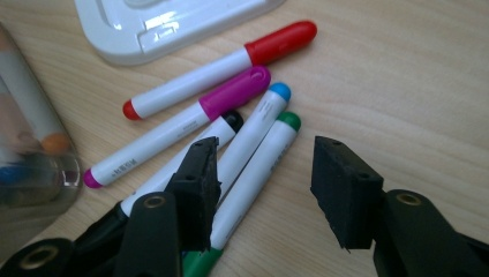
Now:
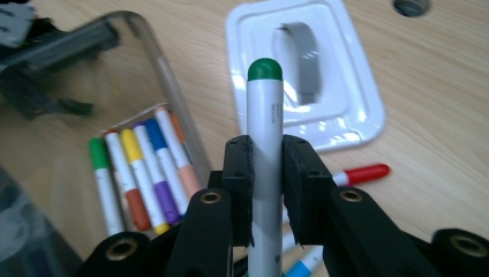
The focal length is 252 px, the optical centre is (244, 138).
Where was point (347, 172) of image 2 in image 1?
[249, 46]
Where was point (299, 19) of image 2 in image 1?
out of view
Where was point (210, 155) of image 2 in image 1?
[47, 76]
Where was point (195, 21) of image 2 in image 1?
out of view
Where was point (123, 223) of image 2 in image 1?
out of view
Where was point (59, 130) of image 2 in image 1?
out of view
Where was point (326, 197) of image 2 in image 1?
on the gripper
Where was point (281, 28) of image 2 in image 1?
out of view
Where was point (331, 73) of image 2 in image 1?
out of view
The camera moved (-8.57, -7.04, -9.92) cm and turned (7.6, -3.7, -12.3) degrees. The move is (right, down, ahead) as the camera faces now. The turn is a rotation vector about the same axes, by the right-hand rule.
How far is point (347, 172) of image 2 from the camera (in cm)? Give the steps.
Match in image 1: (249, 46)
Lens distortion: small
Corrected for the turn = (249, 46) rotated by (-7.6, 3.7, 12.3) degrees = (280, 86)
Disparity in y = 86 - 172 = -86 px
Pixels from centre = 86 - 138 = -52 px
Depth = (focal length * move down - pixels from centre * move ahead) / disparity = (252 * (-7.04) - (-52) * (-9.92)) / (-86) = (-1774.08 - 515.84) / (-86) = -2289.92 / (-86) = 26.6 cm
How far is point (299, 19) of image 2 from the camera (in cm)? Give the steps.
Match in image 1: out of view, so can't triangulate
Estimated depth ≈ 35.0 cm
